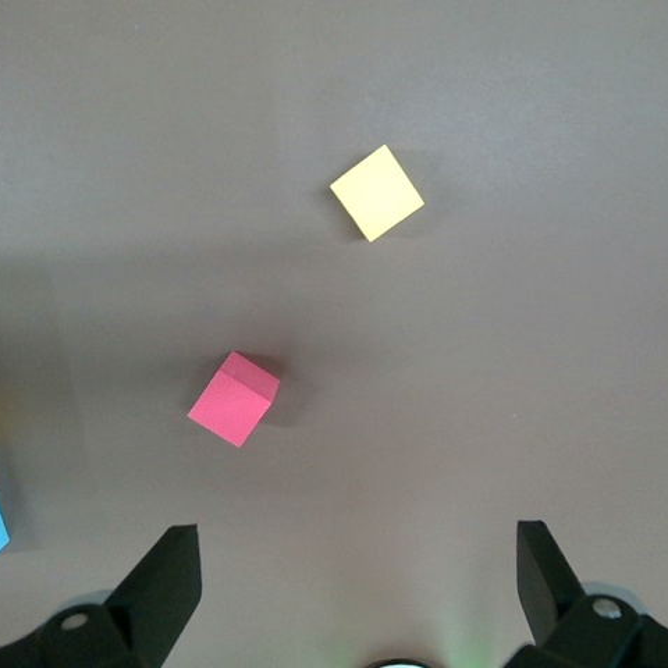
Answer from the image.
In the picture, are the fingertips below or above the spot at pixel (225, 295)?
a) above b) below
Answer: b)
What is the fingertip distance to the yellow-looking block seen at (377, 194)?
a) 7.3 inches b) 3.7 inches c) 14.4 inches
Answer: c)
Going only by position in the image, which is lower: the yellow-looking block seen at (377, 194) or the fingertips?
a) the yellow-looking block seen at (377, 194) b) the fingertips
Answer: b)
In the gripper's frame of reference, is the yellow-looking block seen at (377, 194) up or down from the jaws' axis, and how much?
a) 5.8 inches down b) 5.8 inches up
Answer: b)
